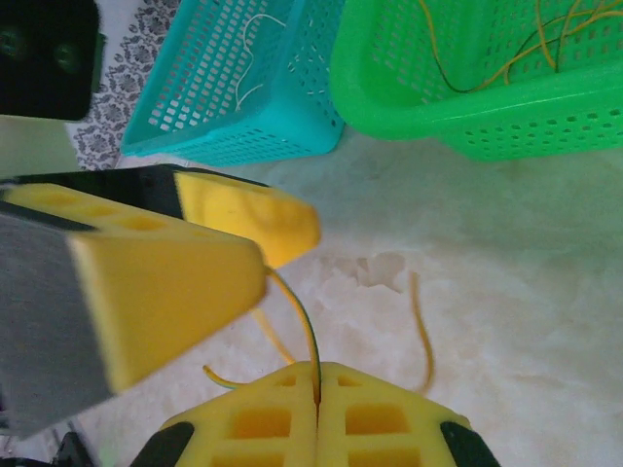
How far does the spot at pixel (216, 262) lie from the point of view of this shot? Use m.
=> 0.083 metres
Give the 3D distance separating the spot at pixel (602, 125) and the spot at pixel (447, 405). Use m.
=> 0.154 metres
I'd like the distance from the camera to the spot at pixel (100, 130). Use m.
=> 0.646 metres
What depth would a depth sensor at the camera report for the spot at pixel (369, 410)? Use m.
=> 0.071 metres
Estimate the camera's range to the spot at pixel (309, 288). Use m.
=> 0.302 metres
distance from camera to the spot at pixel (602, 125)? Use m.
=> 0.162 metres
